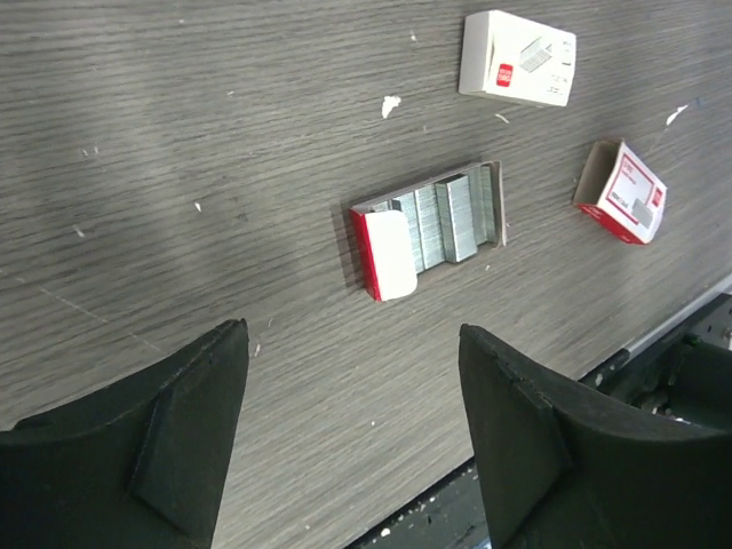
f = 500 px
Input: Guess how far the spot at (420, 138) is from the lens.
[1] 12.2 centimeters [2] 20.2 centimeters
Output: 2
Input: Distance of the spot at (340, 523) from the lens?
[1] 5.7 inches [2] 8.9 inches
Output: 2
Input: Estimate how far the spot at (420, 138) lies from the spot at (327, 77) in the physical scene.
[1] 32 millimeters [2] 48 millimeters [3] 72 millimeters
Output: 2
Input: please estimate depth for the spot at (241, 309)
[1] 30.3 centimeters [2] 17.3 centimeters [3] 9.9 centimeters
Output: 2
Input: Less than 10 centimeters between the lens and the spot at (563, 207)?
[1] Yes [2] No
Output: 2
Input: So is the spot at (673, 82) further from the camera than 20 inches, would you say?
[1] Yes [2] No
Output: 2
